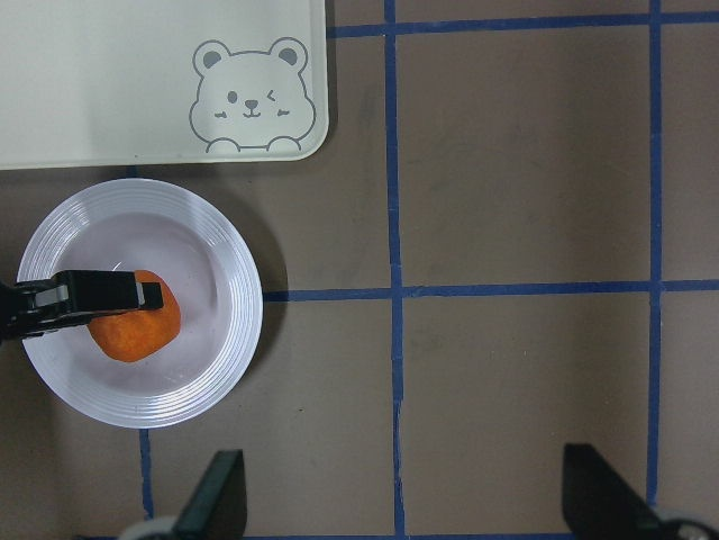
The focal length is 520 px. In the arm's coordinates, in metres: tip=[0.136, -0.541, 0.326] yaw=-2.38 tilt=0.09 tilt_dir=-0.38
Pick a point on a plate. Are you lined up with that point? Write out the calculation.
Plate: at (128, 224)
Going straight down, the gripper lands at: (390, 329)
Error right in the image ≈ -0.232 m
Error up in the image ≈ 0.100 m
Image right, in the arm's axes = (cos(yaw), sin(yaw)) = (cos(-2.38), sin(-2.38)) = (-0.724, -0.690)
Image up, in the arm's axes = (-sin(yaw), cos(yaw)) = (0.690, -0.724)
Move = error right · image right + error up · image up = -0.232 · (-0.724, -0.690) + 0.100 · (0.690, -0.724) = (0.237, 0.088) m
New position = tip + move = (0.136, -0.541) + (0.237, 0.088) = (0.373, -0.453) m
Distance to move = √(0.237² + 0.088²) = 0.253 m
Lined up (within 0.02 m)? 0.253 ≥ 0.02, so no
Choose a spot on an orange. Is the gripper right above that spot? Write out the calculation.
Orange: at (128, 336)
Going straight down, the gripper lands at: (390, 329)
Error right in the image ≈ -0.213 m
Error up in the image ≈ 0.006 m
Image right, in the arm's axes = (cos(yaw), sin(yaw)) = (cos(-2.38), sin(-2.38)) = (-0.724, -0.690)
Image up, in the arm's axes = (-sin(yaw), cos(yaw)) = (0.690, -0.724)
Move = error right · image right + error up · image up = -0.213 · (-0.724, -0.690) + 0.006 · (0.690, -0.724) = (0.158, 0.143) m
New position = tip + move = (0.136, -0.541) + (0.158, 0.143) = (0.294, -0.398) m
Distance to move = √(0.158² + 0.143²) = 0.213 m
Lined up (within 0.02 m)? 0.213 ≥ 0.02, so no
